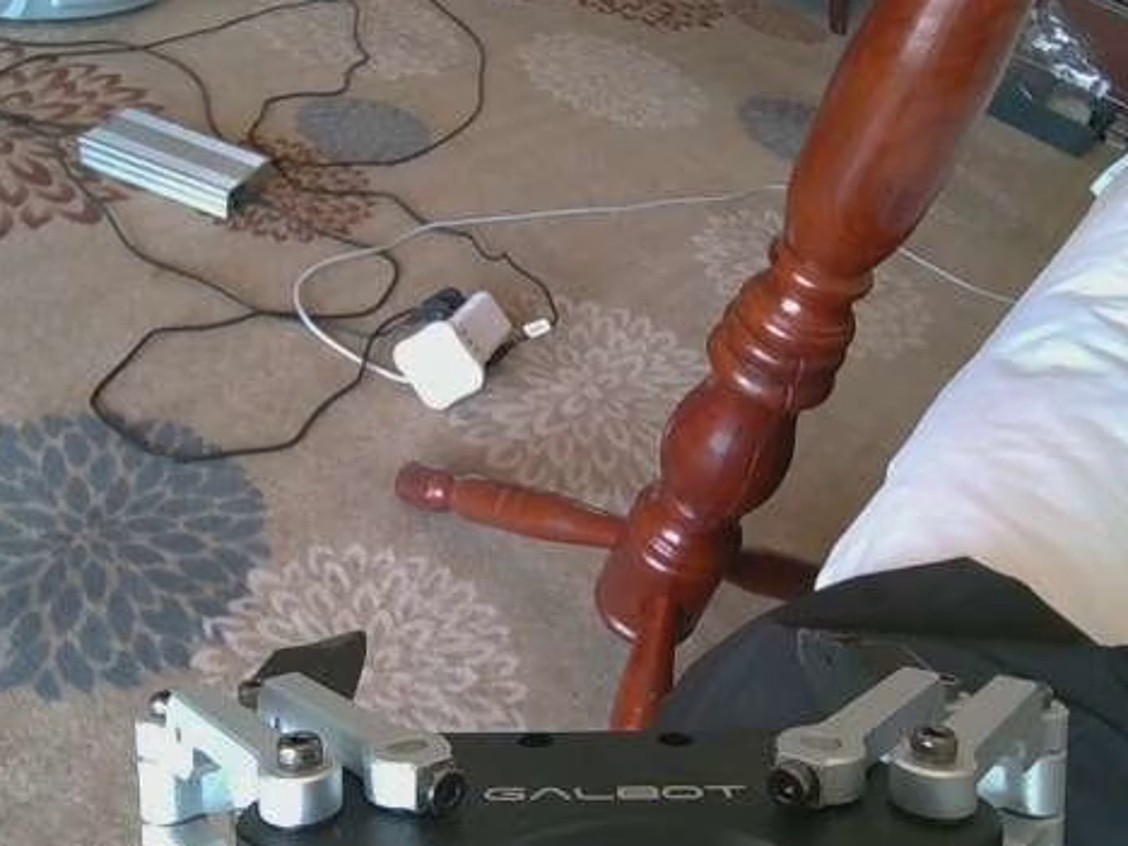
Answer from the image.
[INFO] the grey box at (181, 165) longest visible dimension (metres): 0.26
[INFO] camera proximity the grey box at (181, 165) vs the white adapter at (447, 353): white adapter
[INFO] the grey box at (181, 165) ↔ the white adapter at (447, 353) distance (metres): 0.57
